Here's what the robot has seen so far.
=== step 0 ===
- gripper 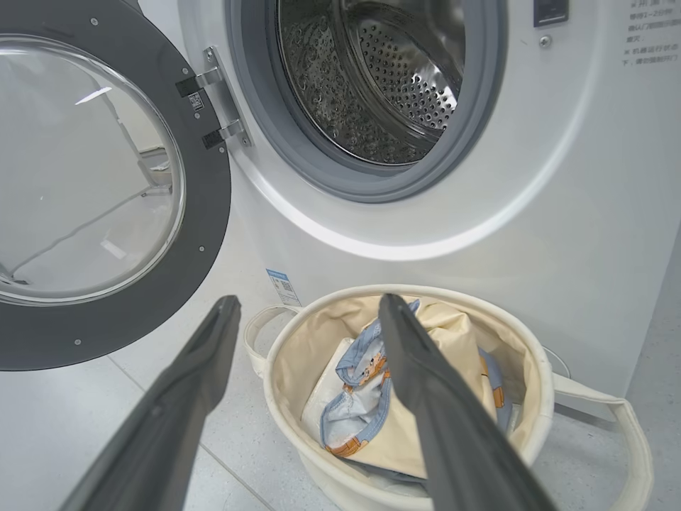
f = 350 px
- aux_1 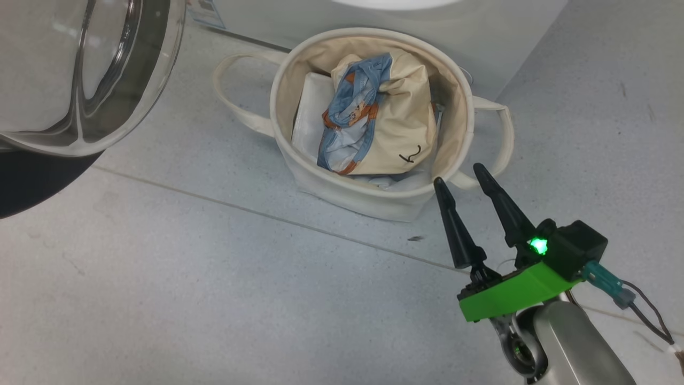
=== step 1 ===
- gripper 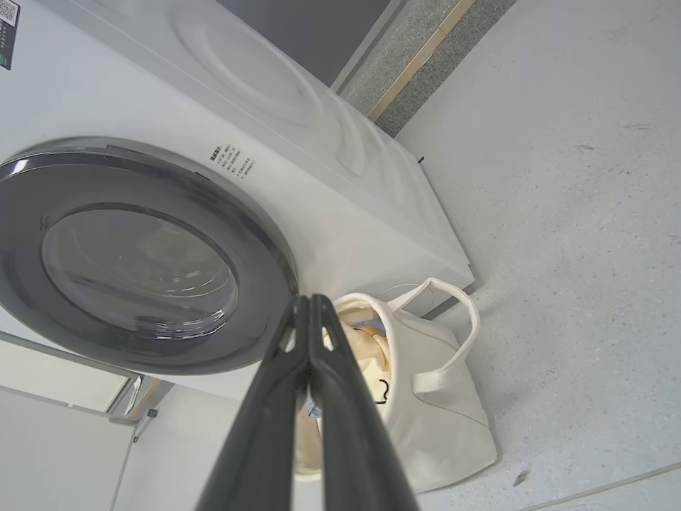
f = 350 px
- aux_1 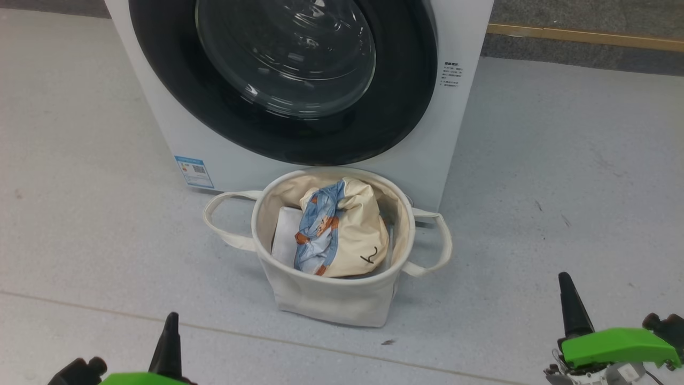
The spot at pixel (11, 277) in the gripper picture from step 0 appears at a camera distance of 0.365 metres.
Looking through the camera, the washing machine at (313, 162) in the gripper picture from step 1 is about 0.476 metres away.
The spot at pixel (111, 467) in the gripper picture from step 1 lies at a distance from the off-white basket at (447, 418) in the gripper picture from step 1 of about 2.384 metres.
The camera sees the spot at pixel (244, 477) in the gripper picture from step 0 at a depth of 0.538 metres.
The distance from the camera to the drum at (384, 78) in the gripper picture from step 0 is 0.745 metres.
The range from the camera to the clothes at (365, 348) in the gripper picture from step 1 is 0.512 metres.
